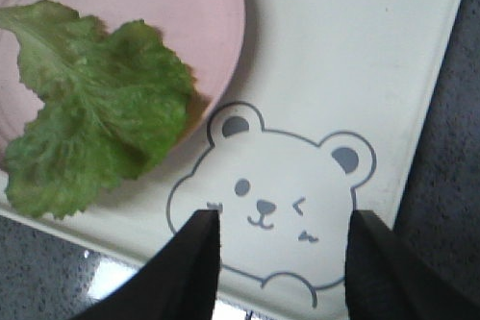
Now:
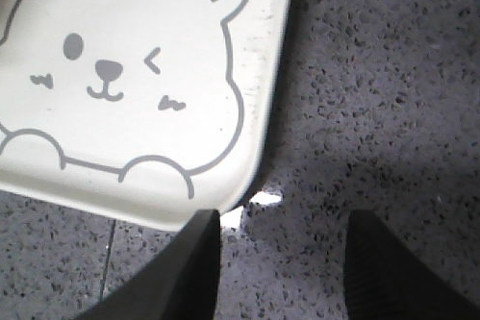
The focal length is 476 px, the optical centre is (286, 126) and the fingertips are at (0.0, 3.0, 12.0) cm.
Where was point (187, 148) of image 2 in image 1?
[315, 270]
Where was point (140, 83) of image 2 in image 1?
[287, 219]
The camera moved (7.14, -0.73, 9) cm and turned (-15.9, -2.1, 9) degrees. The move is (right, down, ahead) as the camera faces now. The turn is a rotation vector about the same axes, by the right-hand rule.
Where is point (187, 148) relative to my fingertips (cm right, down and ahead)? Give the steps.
Same point in image 1: (315, 270)
Lens distortion: small
With the camera's turn undone = (315, 270) rotated by (15.9, 2.1, -9) degrees = (342, 127)
Shift in x = 342 - 187 = 155 px
Pixels from centre = 342 - 286 = 56 px
Depth = (focal length × move right - pixels from centre × move ahead) / shift = (476 × 7.14 - 56 × 9) / 155 = (3398.64 - 504) / 155 = 2894.64 / 155 = 18.7 cm
Right of the camera = (x - centre x) × depth / focal length = (187 - 286) × 18.7 / 476 = -3.9 cm
Down from the camera = (y - centre y) × depth / focal length = (148 - 126) × 18.7 / 476 = 0.9 cm
From the fingertips = (right, down, depth) - fingertips = (-3.9, 0.9, 18.7) - (0.0, 3.0, 12.0) = (-3.9, -2.1, 6.7) cm
Would closing now pinch that exact spot? no
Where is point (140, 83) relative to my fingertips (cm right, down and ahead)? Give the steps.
Same point in image 1: (287, 219)
Lens distortion: small
With the camera's turn undone = (287, 219) rotated by (15.9, 2.1, -9) degrees = (308, 84)
Shift in x = 308 - 140 = 168 px
Pixels from centre = 308 - 286 = 22 px
Depth = (focal length × move right - pixels from centre × move ahead) / shift = (476 × 7.14 - 22 × 9) / 168 = (3398.64 - 198) / 168 = 3200.64 / 168 = 19.1 cm
Right of the camera = (x - centre x) × depth / focal length = (140 - 286) × 19.1 / 476 = -5.9 cm
Down from the camera = (y - centre y) × depth / focal length = (83 - 126) × 19.1 / 476 = -1.7 cm
From the fingertips = (right, down, depth) - fingertips = (-5.9, -1.7, 19.1) - (0.0, 3.0, 12.0) = (-5.9, -4.7, 7.1) cm
Would closing now pinch that exact spot? no
